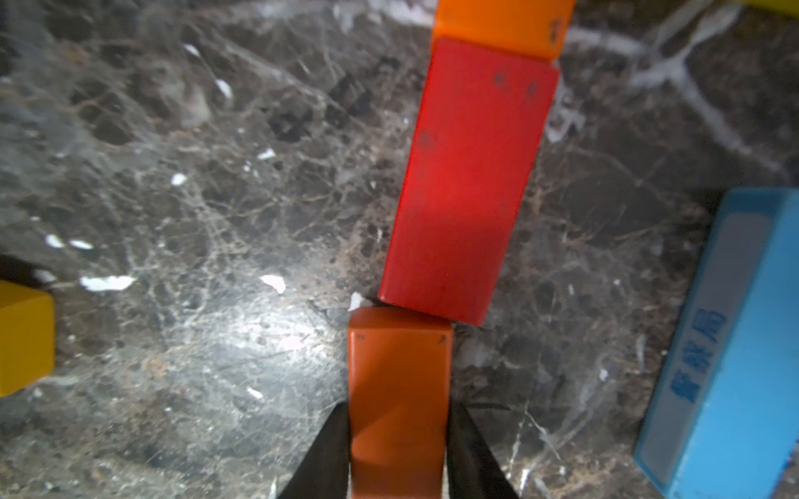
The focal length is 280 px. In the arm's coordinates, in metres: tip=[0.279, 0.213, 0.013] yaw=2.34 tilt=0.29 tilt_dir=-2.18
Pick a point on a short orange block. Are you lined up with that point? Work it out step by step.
Short orange block: pixel (398, 380)
Going straight down, the gripper lands at: (397, 416)
Offset right in the picture ≈ 0.001 m
Offset up in the picture ≈ 0.020 m
Picture right, in the arm's axes = (cos(yaw), sin(yaw)) = (cos(2.34), sin(2.34)) = (-0.696, 0.718)
Picture up, in the arm's axes = (-sin(yaw), cos(yaw)) = (-0.718, -0.696)
Move = offset right · picture right + offset up · picture up = 0.001 · (-0.696, 0.718) + 0.020 · (-0.718, -0.696) = (-0.015, -0.013) m
Goal = tip + move = (0.279, 0.213) + (-0.015, -0.013) = (0.264, 0.200) m
Distance to move = √((-0.015)² + (-0.013)²) = 0.01985 m
Lined up (within 0.02 m)? 0.01985 < 0.02, so yes
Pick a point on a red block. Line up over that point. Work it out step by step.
Red block: pixel (467, 181)
Going straight down, the gripper lands at: (397, 416)
Offset right in the picture ≈ 0.017 m
Offset up in the picture ≈ 0.071 m
Picture right, in the arm's axes = (cos(yaw), sin(yaw)) = (cos(2.34), sin(2.34)) = (-0.696, 0.718)
Picture up, in the arm's axes = (-sin(yaw), cos(yaw)) = (-0.718, -0.696)
Move = offset right · picture right + offset up · picture up = 0.017 · (-0.696, 0.718) + 0.071 · (-0.718, -0.696) = (-0.063, -0.037) m
Goal = tip + move = (0.279, 0.213) + (-0.063, -0.037) = (0.216, 0.176) m
Distance to move = √((-0.063)² + (-0.037)²) = 0.073 m
Lined up already (within 0.02 m)? 0.073 ≥ 0.02, so no
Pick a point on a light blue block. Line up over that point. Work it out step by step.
Light blue block: pixel (727, 346)
Going straight down, the gripper lands at: (397, 416)
Offset right in the picture ≈ 0.087 m
Offset up in the picture ≈ 0.033 m
Picture right, in the arm's axes = (cos(yaw), sin(yaw)) = (cos(2.34), sin(2.34)) = (-0.696, 0.718)
Picture up, in the arm's axes = (-sin(yaw), cos(yaw)) = (-0.718, -0.696)
Move = offset right · picture right + offset up · picture up = 0.087 · (-0.696, 0.718) + 0.033 · (-0.718, -0.696) = (-0.084, 0.039) m
Goal = tip + move = (0.279, 0.213) + (-0.084, 0.039) = (0.195, 0.252) m
Distance to move = √((-0.084)² + 0.039²) = 0.093 m
Lined up already (within 0.02 m)? 0.093 ≥ 0.02, so no
